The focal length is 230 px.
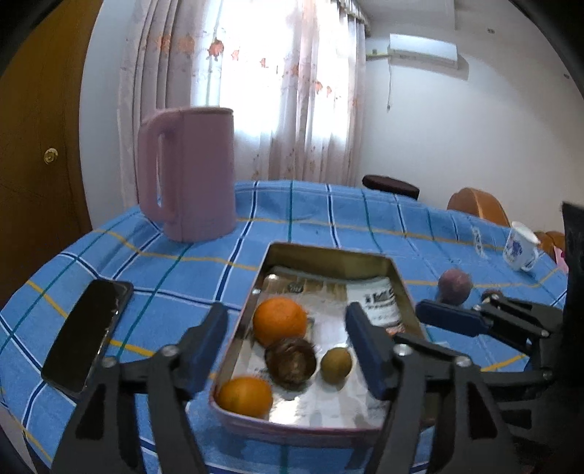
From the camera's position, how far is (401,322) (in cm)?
19.5

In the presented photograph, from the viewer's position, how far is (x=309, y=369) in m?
0.143

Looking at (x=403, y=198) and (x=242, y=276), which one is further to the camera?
(x=403, y=198)

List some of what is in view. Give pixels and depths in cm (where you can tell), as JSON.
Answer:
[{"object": "black phone", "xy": [89, 327]}, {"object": "metal tray", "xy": [330, 253], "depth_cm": 25.8}, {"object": "small green fruit", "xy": [336, 365], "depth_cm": 14.7}, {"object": "white mug", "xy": [520, 246]}, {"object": "pink jug", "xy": [189, 171], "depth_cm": 29.2}, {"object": "brown hairy fruit", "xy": [290, 360], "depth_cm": 14.3}]

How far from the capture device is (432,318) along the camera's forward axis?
0.128 metres

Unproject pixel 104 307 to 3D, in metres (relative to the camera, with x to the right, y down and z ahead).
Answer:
(-0.201, 0.064, 0.181)

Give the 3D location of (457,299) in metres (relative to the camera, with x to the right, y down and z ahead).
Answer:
(0.219, 0.063, 0.217)

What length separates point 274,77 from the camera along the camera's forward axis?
1064mm

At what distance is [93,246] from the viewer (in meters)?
0.246

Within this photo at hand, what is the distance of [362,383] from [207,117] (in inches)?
14.42

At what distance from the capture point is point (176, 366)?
0.229 feet

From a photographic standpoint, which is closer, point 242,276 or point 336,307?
point 336,307

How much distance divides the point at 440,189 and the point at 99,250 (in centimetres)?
275.8

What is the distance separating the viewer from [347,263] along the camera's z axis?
10.30 inches

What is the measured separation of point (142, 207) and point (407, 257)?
0.416m

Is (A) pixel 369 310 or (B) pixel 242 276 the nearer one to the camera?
(A) pixel 369 310

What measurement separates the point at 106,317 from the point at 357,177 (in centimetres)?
268.9

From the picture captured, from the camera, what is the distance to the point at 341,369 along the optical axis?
147mm
